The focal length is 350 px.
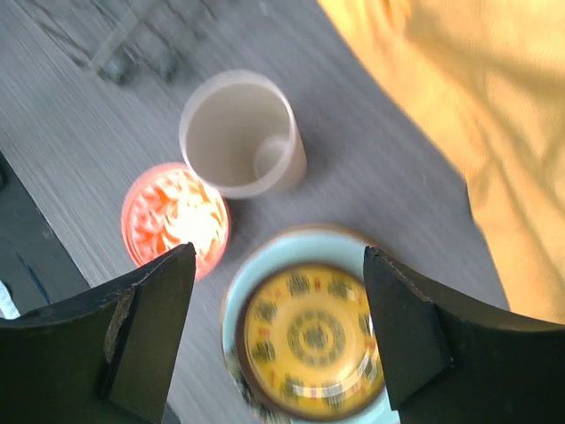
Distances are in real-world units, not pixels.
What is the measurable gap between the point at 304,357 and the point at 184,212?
0.195m

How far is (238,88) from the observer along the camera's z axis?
26.6cm

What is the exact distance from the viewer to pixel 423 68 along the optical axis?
32.2 cm

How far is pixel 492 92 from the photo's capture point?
0.255 meters

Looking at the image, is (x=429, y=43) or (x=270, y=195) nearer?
(x=429, y=43)

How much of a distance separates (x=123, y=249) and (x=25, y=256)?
146 millimetres

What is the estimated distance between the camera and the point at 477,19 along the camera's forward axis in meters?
0.212

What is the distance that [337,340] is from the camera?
0.326m

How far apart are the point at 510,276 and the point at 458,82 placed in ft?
0.590

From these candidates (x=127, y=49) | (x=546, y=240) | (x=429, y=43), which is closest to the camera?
(x=546, y=240)

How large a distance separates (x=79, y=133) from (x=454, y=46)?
0.424 m

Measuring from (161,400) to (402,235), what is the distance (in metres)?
0.282

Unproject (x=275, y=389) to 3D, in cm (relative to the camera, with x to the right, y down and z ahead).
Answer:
(-0.7, 17.2, 33.5)

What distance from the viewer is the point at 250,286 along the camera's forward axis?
341 mm

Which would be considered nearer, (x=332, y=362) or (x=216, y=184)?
(x=216, y=184)

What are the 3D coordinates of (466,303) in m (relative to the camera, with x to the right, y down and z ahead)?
(0.045, 0.022, 0.085)

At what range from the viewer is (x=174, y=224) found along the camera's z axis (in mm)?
381

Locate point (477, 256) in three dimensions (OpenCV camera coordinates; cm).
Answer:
(18.3, 4.2, 32.5)

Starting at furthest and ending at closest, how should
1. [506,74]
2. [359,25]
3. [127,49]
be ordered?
1. [127,49]
2. [359,25]
3. [506,74]

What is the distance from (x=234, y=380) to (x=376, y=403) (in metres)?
0.135

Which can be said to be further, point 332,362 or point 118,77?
point 118,77

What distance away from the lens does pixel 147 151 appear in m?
0.412

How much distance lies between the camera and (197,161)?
0.266 meters
